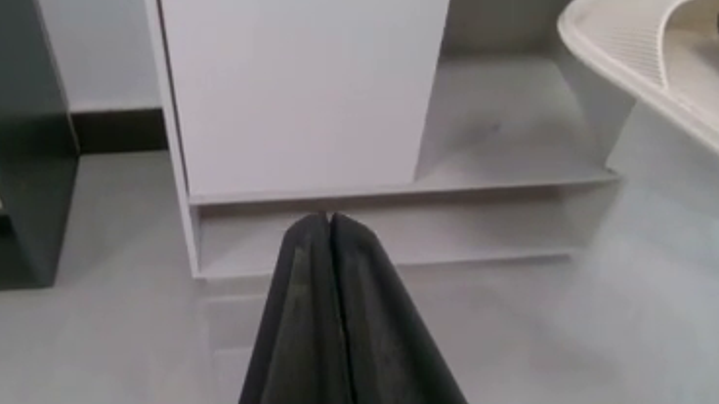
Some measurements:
Q: Of point 59,10 and point 317,82, which one is farther from the camera?
A: Point 59,10.
Q: depth of point 8,278
A: 729 mm.
Q: Which object lies further away from the lens, point 567,123 or point 206,110?
A: Point 567,123.
Q: depth check: point 489,104 vs point 0,114, which is farther
A: Point 489,104.
Q: How far apart are point 206,110 and point 567,123 in real space, point to point?
A: 452 mm.
